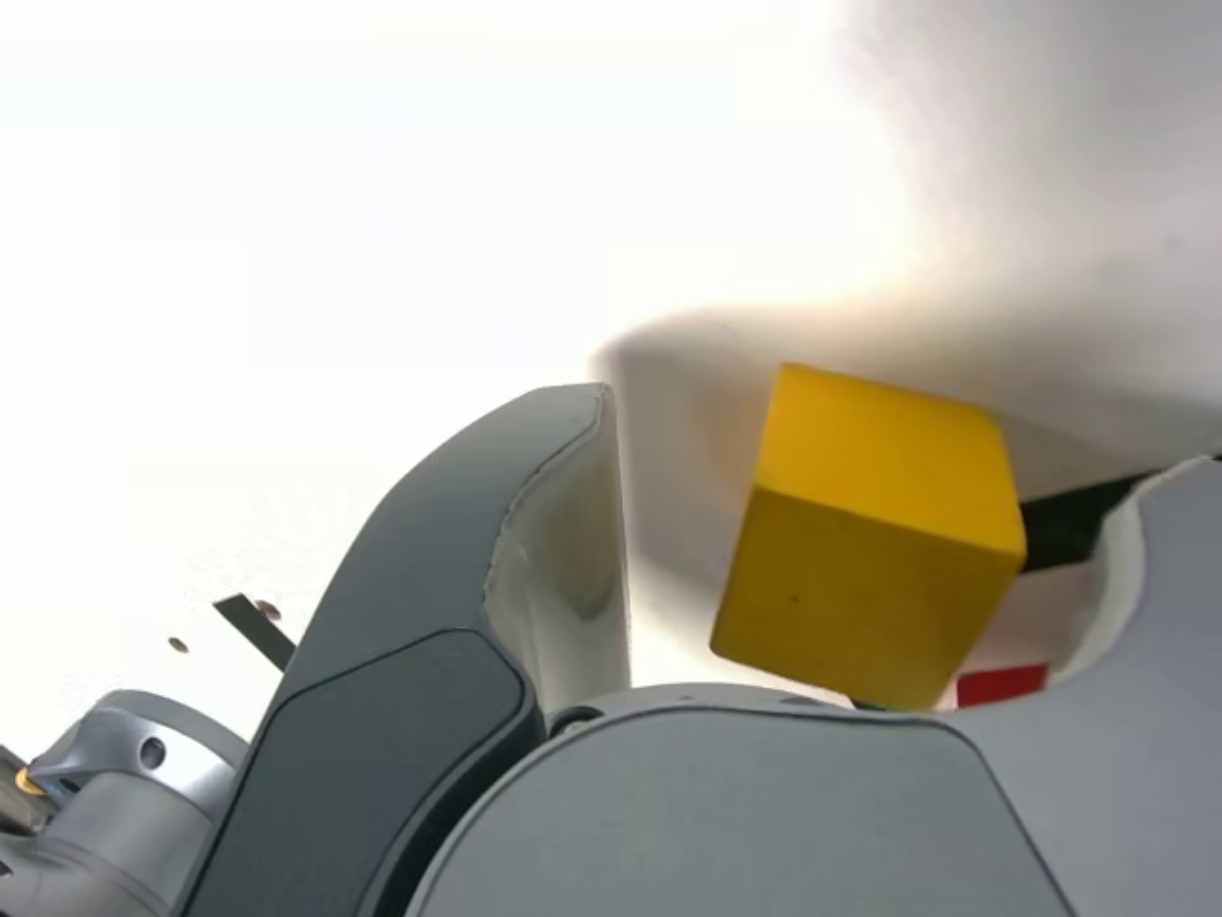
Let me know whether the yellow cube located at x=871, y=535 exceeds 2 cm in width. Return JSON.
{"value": true}
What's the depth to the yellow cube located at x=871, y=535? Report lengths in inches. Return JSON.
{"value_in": 4.4}
